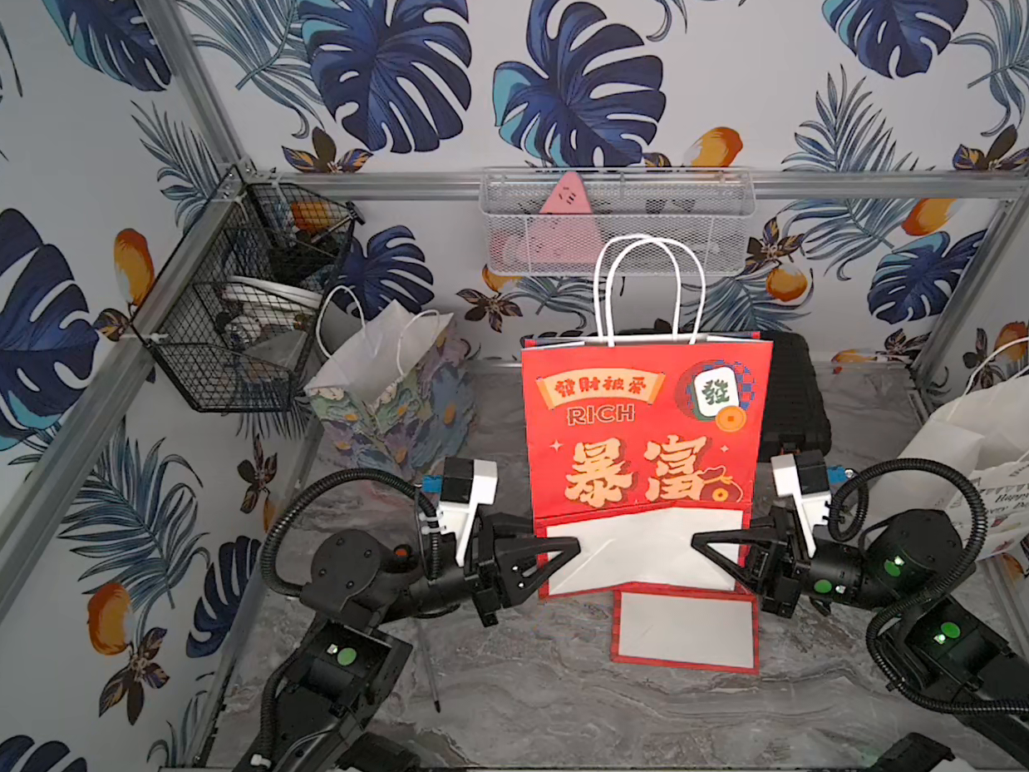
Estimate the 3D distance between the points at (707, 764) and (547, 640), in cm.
26.8
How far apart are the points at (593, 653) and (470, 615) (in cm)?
19.2
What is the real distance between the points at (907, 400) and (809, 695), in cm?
63.5
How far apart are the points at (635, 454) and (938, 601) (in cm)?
28.1
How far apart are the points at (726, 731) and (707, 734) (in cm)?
2.5
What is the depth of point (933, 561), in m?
0.51
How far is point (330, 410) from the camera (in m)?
0.87
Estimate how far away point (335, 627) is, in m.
0.56
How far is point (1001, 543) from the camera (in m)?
0.95
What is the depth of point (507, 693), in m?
0.85
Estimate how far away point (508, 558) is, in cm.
55.0
